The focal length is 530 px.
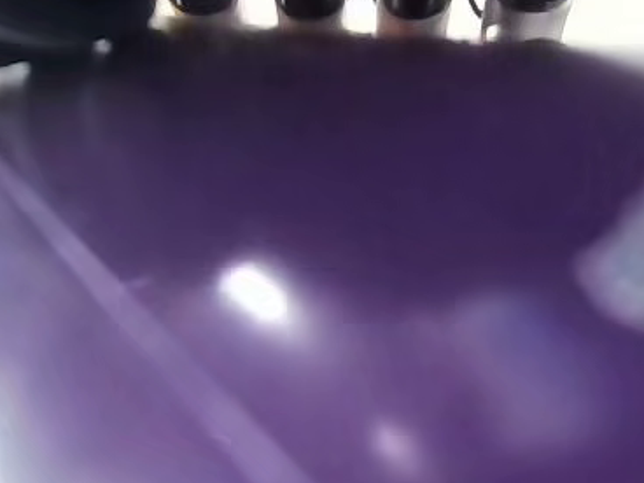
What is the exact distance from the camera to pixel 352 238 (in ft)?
0.27

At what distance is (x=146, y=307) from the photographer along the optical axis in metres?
0.08

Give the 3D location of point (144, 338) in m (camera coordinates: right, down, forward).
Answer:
(-0.026, 0.014, 0.081)

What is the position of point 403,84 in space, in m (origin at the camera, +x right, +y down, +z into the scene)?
(0.015, -0.028, 0.094)

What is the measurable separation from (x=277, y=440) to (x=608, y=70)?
85mm

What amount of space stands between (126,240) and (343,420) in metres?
0.04

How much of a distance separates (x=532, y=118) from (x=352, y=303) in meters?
0.04

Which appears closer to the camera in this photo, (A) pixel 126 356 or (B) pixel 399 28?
(A) pixel 126 356

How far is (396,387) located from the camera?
0.07 meters

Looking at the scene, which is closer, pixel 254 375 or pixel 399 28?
pixel 254 375

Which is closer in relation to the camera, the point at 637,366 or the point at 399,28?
the point at 637,366

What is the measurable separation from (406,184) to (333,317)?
0.03m

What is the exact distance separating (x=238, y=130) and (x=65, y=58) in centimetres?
3.4

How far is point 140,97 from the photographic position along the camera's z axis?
0.315 feet

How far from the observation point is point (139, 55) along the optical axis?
0.327 feet

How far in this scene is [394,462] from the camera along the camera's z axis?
71 millimetres

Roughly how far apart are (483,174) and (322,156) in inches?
1.05

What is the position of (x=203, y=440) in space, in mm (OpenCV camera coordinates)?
(-16, 27, 76)

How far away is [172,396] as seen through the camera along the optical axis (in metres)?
0.08

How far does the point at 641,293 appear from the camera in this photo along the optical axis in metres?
0.08

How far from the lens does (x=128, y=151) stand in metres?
0.09
